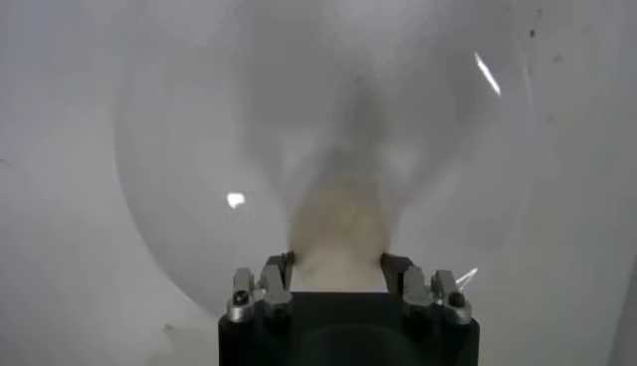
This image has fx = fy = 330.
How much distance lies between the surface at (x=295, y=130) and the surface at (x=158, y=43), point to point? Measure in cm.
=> 11.0
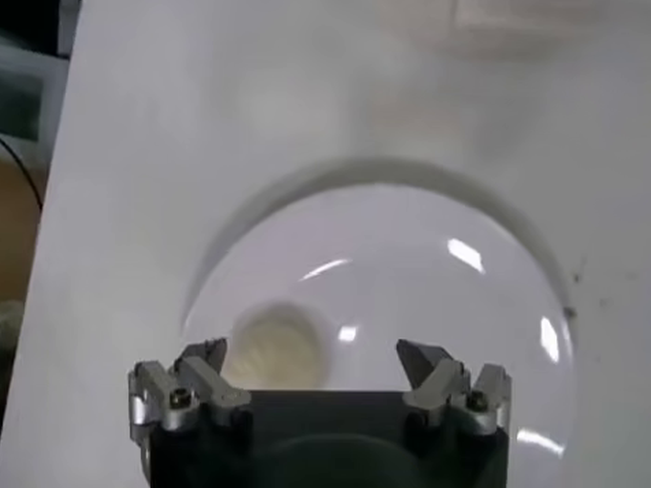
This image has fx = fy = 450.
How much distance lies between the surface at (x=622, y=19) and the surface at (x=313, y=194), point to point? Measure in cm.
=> 29.1
